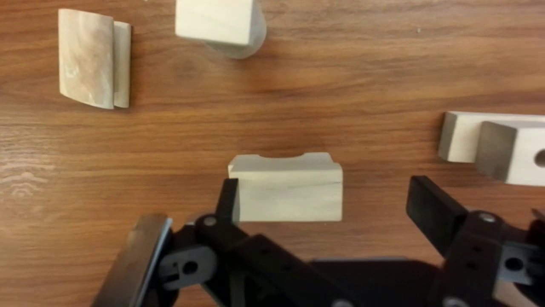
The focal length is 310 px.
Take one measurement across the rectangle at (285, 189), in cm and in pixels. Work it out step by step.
Physical size ≈ 3.9 cm
Opposite edges: (285, 158), (285, 221)
Size in pixels = 221 - 158 = 63 px
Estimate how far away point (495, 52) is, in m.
0.183
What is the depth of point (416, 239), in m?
0.214
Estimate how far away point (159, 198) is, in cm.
22.5
